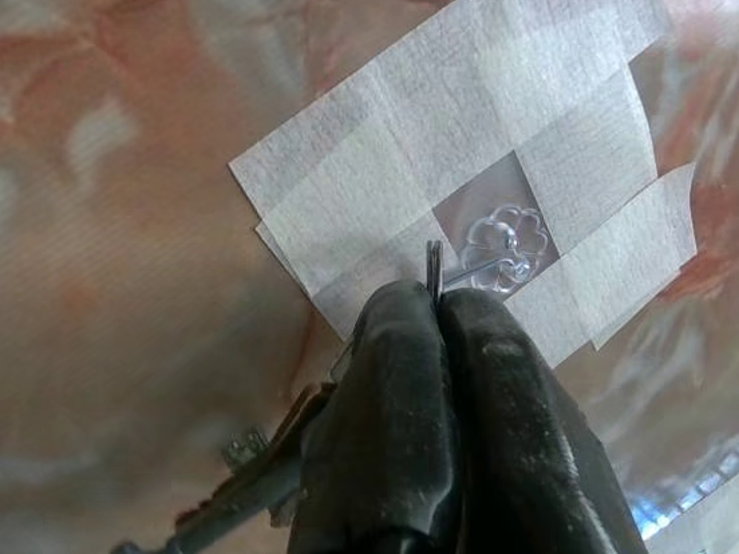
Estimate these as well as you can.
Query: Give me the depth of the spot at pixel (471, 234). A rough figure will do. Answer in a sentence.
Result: The spot at pixel (471, 234) has a depth from the camera of 13 centimetres.
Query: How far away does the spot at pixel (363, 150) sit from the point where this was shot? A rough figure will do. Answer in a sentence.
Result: Looking through the camera, the spot at pixel (363, 150) is about 11 centimetres away.
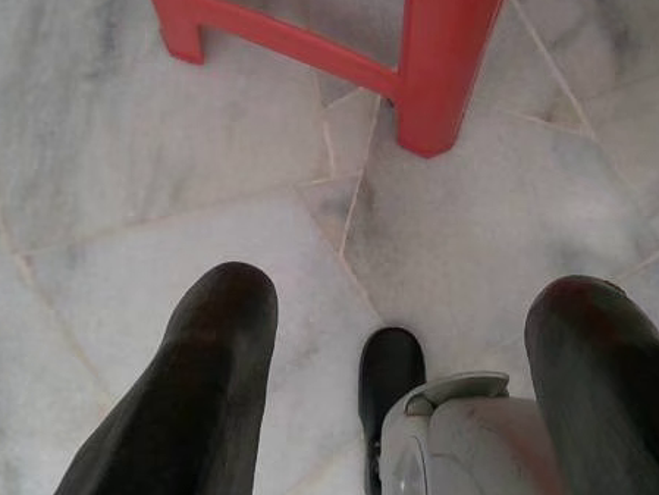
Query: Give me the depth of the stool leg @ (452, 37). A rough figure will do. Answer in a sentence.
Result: The stool leg @ (452, 37) has a depth from the camera of 44 centimetres.
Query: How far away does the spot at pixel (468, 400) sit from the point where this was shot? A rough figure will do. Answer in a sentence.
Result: Looking through the camera, the spot at pixel (468, 400) is about 25 centimetres away.
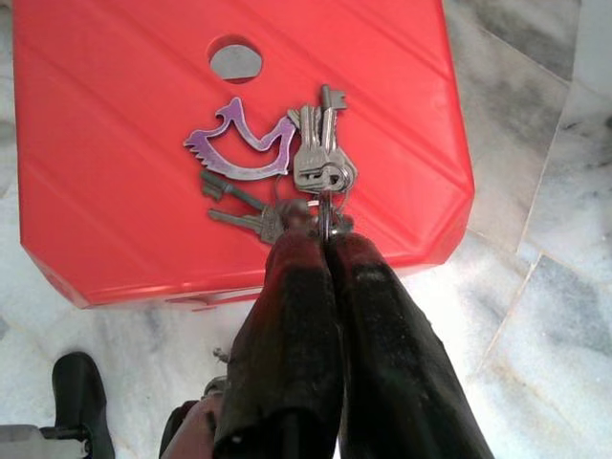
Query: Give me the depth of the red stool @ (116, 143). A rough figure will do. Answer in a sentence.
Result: The red stool @ (116, 143) has a depth from the camera of 23 centimetres.
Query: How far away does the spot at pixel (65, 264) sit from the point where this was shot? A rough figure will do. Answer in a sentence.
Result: Looking through the camera, the spot at pixel (65, 264) is about 22 centimetres away.
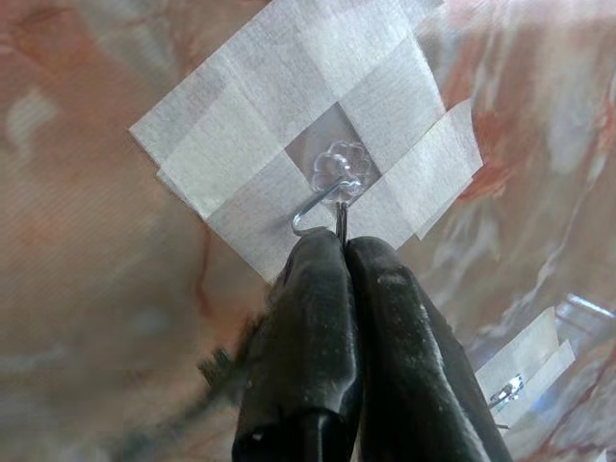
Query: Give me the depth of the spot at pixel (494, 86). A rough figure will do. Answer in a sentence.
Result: The spot at pixel (494, 86) has a depth from the camera of 15 centimetres.
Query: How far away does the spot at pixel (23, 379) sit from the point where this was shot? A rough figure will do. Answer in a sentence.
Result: Looking through the camera, the spot at pixel (23, 379) is about 12 centimetres away.
